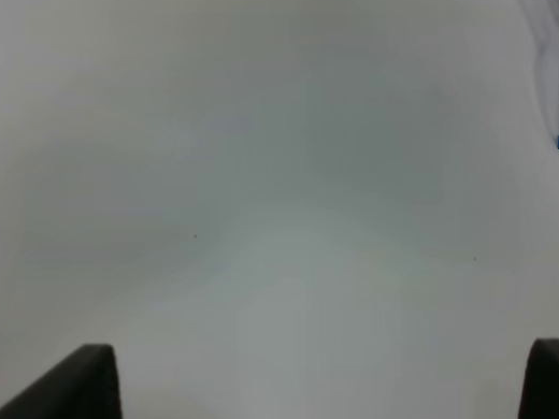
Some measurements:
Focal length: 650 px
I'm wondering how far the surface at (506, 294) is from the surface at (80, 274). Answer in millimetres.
Around 256 mm.
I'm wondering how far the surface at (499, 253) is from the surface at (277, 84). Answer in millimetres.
Around 210 mm.
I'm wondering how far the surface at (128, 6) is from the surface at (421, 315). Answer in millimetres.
Around 364 mm.
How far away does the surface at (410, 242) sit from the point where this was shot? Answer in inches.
Roughly 16.2 in from the viewpoint.
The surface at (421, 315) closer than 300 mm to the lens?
no
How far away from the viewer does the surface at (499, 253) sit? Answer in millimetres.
It's about 406 mm away.
